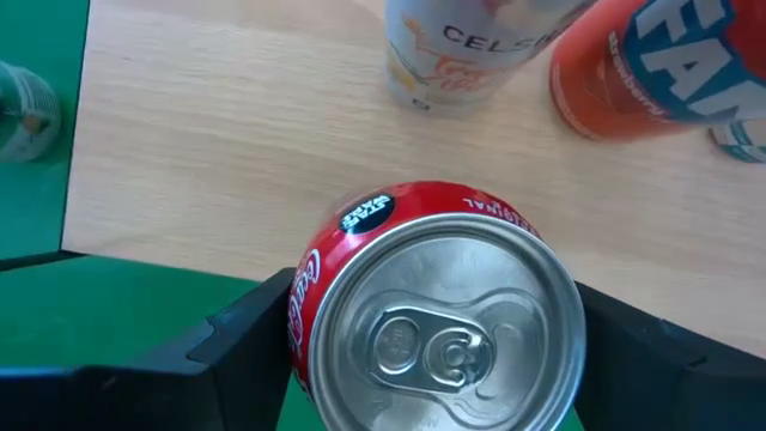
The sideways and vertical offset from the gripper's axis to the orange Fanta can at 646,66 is 72 mm right and 59 mm up.
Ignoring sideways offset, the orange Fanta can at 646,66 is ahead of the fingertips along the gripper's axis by 35 mm.
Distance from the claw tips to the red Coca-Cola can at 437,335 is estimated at 35 mm.
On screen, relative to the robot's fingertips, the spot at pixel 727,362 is lower.
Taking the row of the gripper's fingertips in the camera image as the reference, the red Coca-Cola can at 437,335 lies below it.
